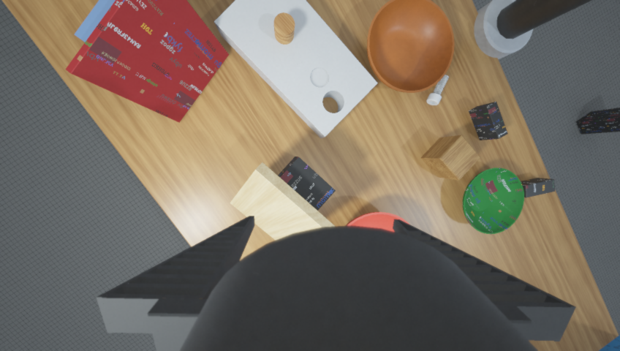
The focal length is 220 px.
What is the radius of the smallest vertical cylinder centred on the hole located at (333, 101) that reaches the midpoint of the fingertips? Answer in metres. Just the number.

0.123

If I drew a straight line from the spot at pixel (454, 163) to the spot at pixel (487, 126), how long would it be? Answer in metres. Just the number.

0.098

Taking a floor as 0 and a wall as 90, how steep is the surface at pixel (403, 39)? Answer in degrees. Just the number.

1

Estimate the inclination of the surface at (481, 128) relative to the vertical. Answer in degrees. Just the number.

0

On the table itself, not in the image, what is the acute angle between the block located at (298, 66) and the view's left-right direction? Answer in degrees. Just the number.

45

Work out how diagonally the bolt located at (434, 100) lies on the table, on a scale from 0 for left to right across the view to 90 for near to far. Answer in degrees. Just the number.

64

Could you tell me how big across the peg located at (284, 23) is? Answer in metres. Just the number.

0.026

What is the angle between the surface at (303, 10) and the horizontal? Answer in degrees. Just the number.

0

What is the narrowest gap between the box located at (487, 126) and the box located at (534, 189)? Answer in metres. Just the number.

0.099

